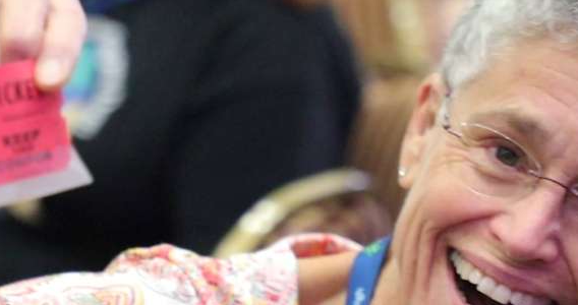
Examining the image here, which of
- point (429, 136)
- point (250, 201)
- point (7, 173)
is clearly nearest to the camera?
point (7, 173)

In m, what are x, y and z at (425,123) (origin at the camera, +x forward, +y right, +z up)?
(1.51, 0.12, 0.03)

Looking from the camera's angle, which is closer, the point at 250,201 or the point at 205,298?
the point at 205,298

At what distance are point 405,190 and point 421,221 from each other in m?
0.10

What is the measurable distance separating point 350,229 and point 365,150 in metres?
0.60

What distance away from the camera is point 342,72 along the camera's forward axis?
2.66 meters

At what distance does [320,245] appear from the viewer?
62.8 inches

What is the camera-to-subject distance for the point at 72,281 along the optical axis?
142 cm

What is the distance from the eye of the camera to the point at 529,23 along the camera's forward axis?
138cm

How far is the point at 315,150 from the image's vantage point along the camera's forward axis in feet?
8.29

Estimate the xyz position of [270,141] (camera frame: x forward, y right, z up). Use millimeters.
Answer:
(2504, -29, 16)

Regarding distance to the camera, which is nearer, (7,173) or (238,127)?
(7,173)

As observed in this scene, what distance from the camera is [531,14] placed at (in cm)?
138

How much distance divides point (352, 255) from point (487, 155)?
0.74ft

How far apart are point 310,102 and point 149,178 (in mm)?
276

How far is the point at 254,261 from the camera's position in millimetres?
1512

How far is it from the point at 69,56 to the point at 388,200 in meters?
1.35

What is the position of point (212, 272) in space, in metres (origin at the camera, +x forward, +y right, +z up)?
(1.48, -0.07, -0.11)

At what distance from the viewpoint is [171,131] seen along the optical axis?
2553 millimetres

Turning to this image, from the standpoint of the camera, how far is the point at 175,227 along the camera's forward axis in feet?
8.40

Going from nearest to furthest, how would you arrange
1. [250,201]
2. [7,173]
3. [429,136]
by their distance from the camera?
[7,173], [429,136], [250,201]

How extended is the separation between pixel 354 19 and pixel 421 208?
336 centimetres
